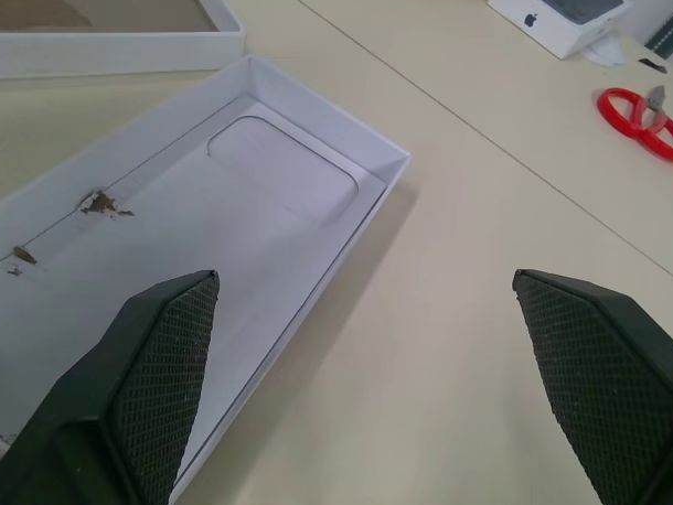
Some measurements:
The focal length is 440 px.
Q1. In this photo, does the spot at pixel <408, 422> lie less than 10 cm from the point the shot was taken from?
A1. No

Q2. Estimate the camera's range to the spot at pixel <7, 299>.
A2. Roughly 14.8 cm

Q3. What's the distance to the spot at pixel <187, 340> from the camera position?
A3. Roughly 8.1 cm

Q4. Camera distance of the spot at pixel <636, 358>?
A4. Roughly 6.4 cm

